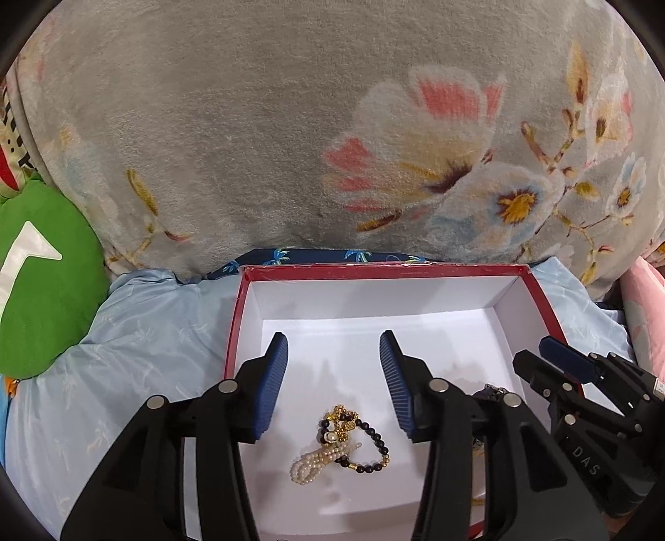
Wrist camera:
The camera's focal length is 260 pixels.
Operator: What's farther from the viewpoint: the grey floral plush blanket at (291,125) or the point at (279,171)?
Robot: the point at (279,171)
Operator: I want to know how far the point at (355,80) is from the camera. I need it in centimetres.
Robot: roughly 16.6 cm
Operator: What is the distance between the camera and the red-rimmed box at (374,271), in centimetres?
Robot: roughly 23.8 cm
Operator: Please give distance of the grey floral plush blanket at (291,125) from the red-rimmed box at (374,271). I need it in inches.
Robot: roughly 6.1 in
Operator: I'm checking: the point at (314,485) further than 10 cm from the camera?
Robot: yes
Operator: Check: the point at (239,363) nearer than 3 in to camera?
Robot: no
